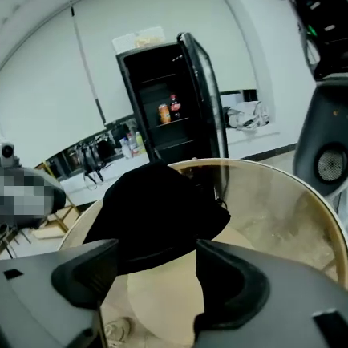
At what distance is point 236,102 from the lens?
1491mm

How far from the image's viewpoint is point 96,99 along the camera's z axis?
0.968 m

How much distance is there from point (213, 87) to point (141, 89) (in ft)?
1.674

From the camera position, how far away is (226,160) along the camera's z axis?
421 mm

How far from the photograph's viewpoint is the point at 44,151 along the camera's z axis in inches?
39.45

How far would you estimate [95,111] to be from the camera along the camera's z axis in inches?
39.83

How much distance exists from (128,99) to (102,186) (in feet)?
3.040

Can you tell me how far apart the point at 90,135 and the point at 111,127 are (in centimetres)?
23.5

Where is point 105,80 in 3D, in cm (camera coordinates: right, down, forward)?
(-64.1, -93.9, 91.7)

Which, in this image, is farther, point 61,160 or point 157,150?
point 61,160

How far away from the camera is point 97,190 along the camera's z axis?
112.8cm

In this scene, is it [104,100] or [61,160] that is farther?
[61,160]

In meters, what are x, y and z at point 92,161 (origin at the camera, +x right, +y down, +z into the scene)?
(-0.851, -0.138, 1.095)

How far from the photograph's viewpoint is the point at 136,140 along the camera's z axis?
1.164m

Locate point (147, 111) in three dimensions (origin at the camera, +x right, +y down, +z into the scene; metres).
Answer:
(-0.194, -0.475, 0.857)

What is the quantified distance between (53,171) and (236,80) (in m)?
2.535

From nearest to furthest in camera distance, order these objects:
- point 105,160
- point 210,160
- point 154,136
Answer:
point 210,160
point 154,136
point 105,160

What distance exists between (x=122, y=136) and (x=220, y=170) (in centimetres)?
116.3

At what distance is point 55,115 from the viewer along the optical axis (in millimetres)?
907

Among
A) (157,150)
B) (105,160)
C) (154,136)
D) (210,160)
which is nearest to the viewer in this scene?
(210,160)

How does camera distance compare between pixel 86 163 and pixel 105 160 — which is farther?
pixel 105 160

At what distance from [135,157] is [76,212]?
0.870 m

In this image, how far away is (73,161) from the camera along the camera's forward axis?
4.268 ft
